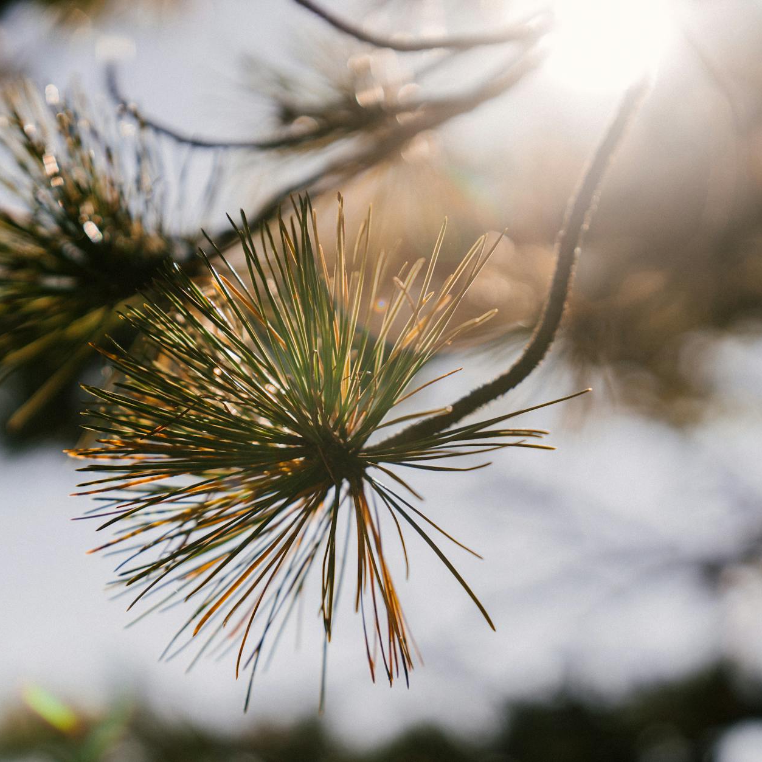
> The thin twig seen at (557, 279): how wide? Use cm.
0.6 cm
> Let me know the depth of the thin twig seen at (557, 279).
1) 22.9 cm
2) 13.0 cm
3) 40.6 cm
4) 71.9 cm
1
